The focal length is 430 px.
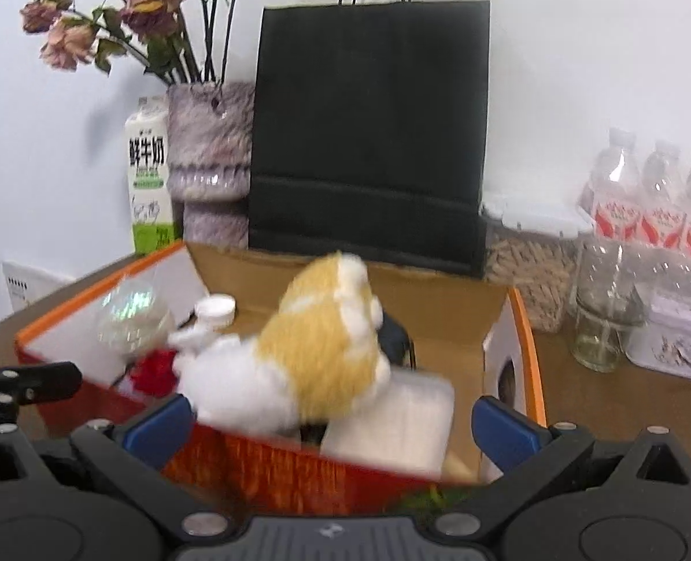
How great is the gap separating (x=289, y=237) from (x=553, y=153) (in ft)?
1.093

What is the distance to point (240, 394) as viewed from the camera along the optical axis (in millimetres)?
200

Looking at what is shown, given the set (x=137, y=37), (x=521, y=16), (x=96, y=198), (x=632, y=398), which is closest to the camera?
(x=632, y=398)

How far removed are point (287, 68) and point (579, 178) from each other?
1.193ft

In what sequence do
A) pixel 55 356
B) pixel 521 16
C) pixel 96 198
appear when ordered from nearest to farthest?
pixel 55 356 < pixel 521 16 < pixel 96 198

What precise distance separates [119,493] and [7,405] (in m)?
0.104

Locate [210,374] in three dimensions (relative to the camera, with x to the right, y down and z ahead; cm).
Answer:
(-7.1, 4.9, 21.4)

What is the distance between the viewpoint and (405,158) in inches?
16.43

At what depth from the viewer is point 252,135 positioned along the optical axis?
1.525ft

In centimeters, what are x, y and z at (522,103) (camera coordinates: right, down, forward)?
(21.2, -21.3, 45.2)

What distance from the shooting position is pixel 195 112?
463 millimetres

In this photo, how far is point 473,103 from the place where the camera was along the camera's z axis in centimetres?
36.4

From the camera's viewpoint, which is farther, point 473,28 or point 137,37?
point 137,37

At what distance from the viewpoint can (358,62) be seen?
1.325ft

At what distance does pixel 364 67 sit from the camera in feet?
1.322

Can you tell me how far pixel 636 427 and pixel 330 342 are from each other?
28.0 centimetres

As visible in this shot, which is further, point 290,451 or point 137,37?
point 137,37

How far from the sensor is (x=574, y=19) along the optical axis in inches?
15.26

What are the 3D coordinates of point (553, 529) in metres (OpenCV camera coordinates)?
(0.031, 0.036, 0.050)

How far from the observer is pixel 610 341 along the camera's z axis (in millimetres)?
363

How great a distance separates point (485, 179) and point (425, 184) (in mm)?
129

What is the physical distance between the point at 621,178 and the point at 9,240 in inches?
54.42

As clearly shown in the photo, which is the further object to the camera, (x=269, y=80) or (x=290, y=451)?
(x=269, y=80)
